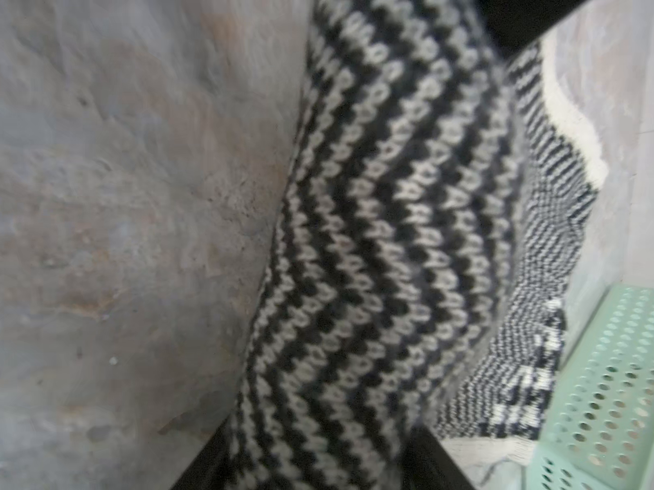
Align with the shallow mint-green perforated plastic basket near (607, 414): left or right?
Right.
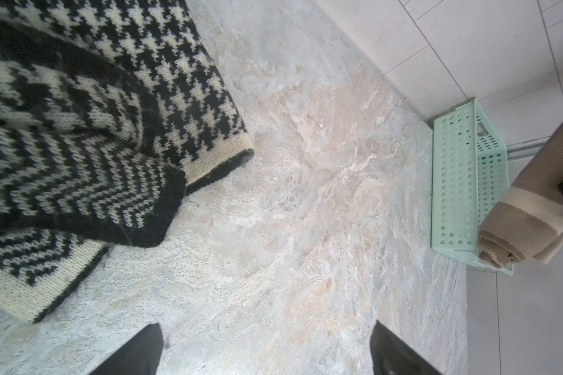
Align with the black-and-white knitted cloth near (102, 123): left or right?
Left.
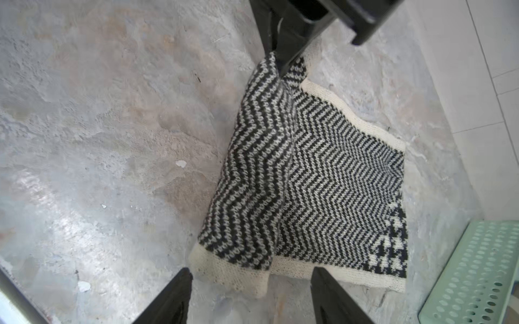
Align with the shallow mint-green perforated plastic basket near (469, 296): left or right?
Right.
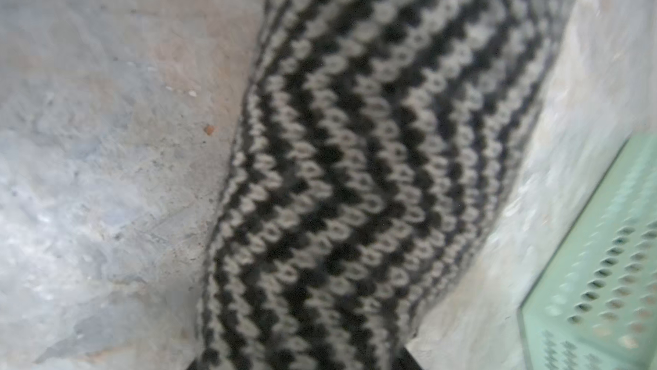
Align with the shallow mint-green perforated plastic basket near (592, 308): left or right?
Right.
